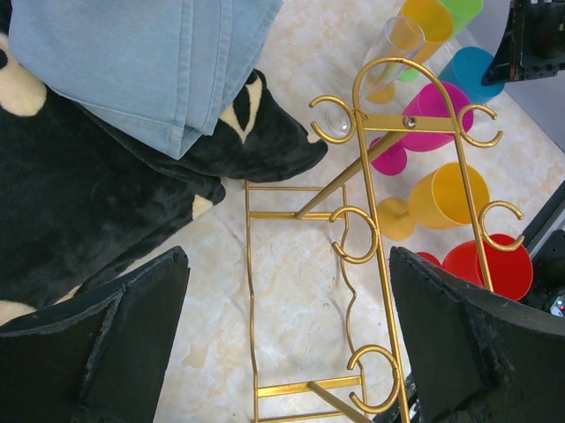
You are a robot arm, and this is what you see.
Compute the depth of the spot at pixel (x=529, y=379) in camera coordinates.
a. 0.062m b. 0.031m c. 0.126m
Answer: a.
Camera-to-spot at pixel (x=320, y=130) range?
a. 0.119m b. 0.066m c. 0.215m d. 0.036m
Answer: c.
Tell me the distance from the camera to the spot at pixel (x=431, y=182).
a. 0.202m b. 0.427m
Answer: b.
Work out whether the spot at pixel (x=63, y=339) or the spot at pixel (x=421, y=60) is the more distant one.
a. the spot at pixel (x=63, y=339) b. the spot at pixel (x=421, y=60)
Answer: b.
am i right that the spot at pixel (x=101, y=136) is further from camera than the spot at pixel (x=463, y=344)
a. No b. Yes
Answer: b.
